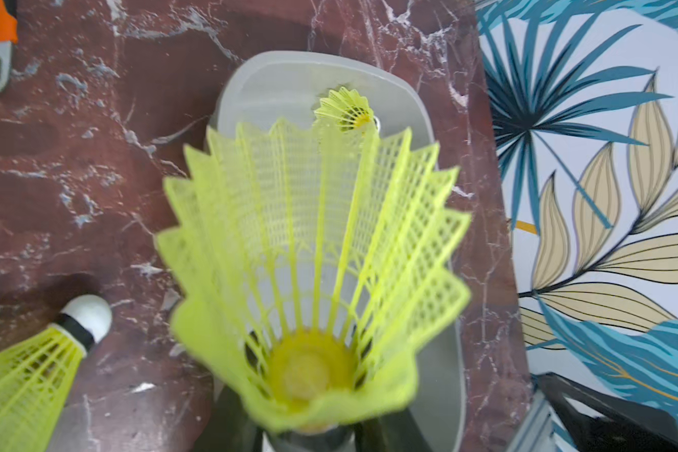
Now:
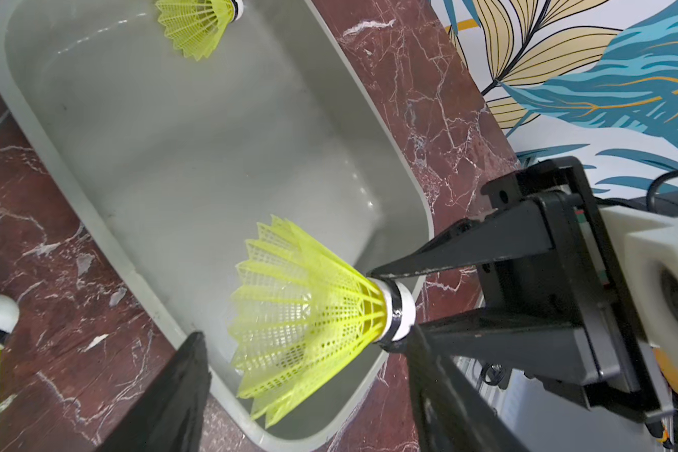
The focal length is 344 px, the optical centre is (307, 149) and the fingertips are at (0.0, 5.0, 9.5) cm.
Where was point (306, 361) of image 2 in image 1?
out of view
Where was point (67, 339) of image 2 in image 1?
[122, 372]
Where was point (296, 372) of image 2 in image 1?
out of view
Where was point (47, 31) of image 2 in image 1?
[248, 88]
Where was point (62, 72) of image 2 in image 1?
[234, 119]
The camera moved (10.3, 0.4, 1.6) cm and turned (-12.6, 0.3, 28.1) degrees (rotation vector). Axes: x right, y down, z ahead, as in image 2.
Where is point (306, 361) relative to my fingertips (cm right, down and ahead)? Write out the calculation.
Same point in image 1: out of view, so can't triangulate
Depth by eye ≈ 12.8 cm
Right of the camera ≈ 0.0 cm
Down from the camera ≈ 7.4 cm
Offset = (right, down, depth) - fingertips = (0.0, 7.4, 12.8) - (0.0, 5.0, 9.5) = (0.0, 2.4, 3.3) cm
Between the fingers? no
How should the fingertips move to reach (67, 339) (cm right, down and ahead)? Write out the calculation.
Same point in image 1: (122, 372)
Lens distortion: small
With the camera's turn undone = (122, 372) rotated by (12.6, -0.3, -28.1) degrees = (238, 330)
Shift in x = 238 - 67 = 171 px
Pixels from centre = 238 - 307 = -69 px
Depth = (focal length · move right - pixels from centre · move ahead) / shift = (344 · 10.3 - (-69) · 1.6) / 171 = (3543.2 - (-110.4)) / 171 = 3653.6 / 171 = 21.4 cm
Right of the camera ≈ -15.0 cm
Down from the camera ≈ 11.1 cm
Offset = (right, down, depth) - fingertips = (-15.0, 11.1, 21.4) - (0.0, 5.0, 9.5) = (-15.0, 6.1, 11.9) cm
Between the fingers? no
